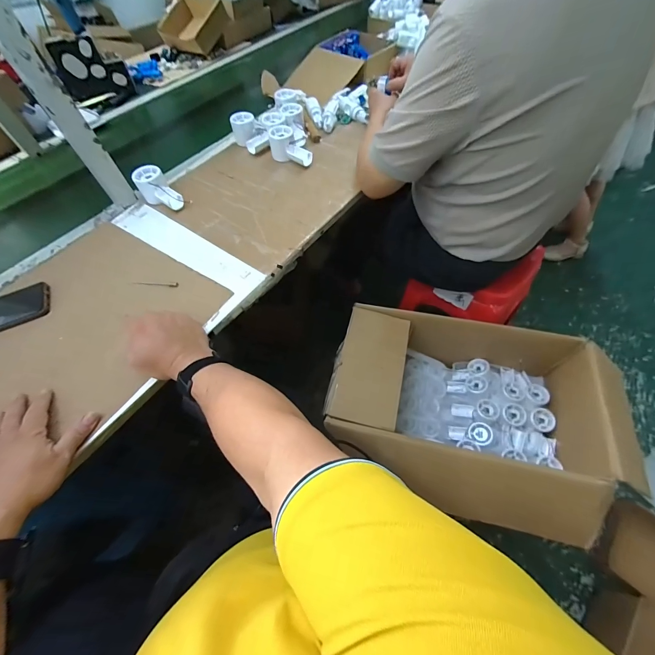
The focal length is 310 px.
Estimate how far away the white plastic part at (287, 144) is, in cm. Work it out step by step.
Opposite edges: (272, 126), (305, 168)
Actual span ≈ 12.6 cm
Span in pixels = √((305 − 272)² + (168 − 126)²) = 53 px
Distance from the camera = focal length × actual span ÷ span in pixels = 310 × 12.6 ÷ 53 = 73.7 cm
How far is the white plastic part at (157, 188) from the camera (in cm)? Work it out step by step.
Opposite edges: (139, 167), (176, 211)
Actual span ≈ 12.4 cm
Span in pixels = √((176 − 139)² + (211 − 167)²) = 57 px
Distance from the camera = focal length × actual span ÷ span in pixels = 310 × 12.4 ÷ 57 = 67.4 cm
